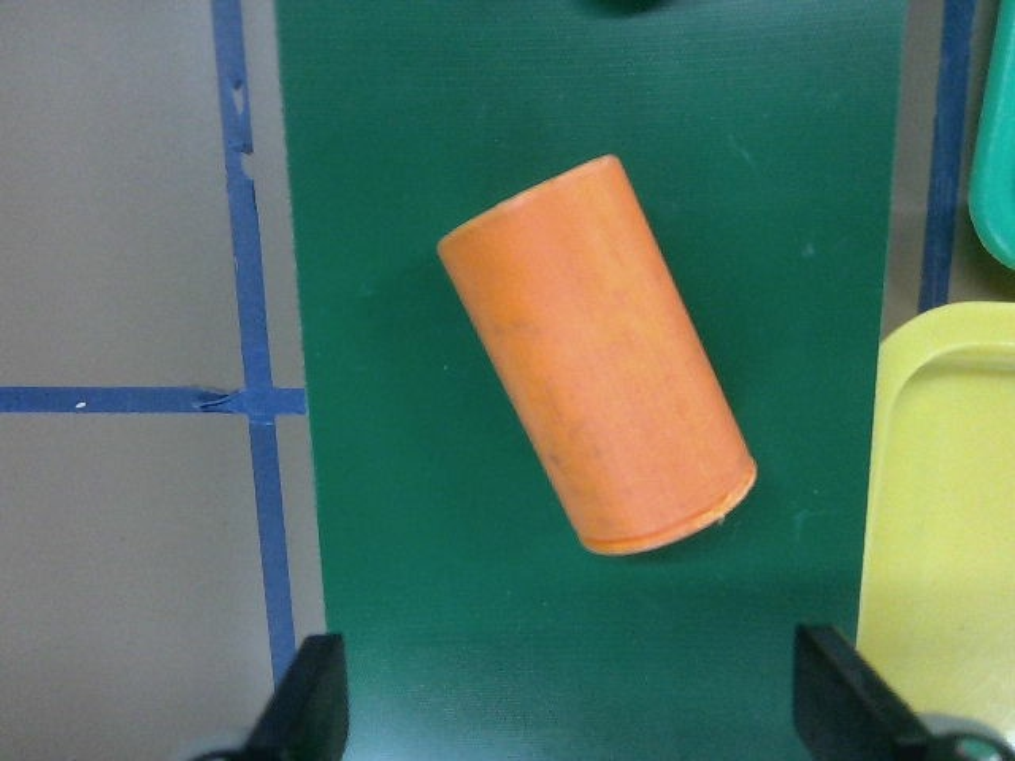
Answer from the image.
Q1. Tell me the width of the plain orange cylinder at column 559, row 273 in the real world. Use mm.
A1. ~44 mm

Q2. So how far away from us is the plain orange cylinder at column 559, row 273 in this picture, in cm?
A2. ~15.2 cm

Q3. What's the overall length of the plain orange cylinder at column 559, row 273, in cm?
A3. ~8.3 cm

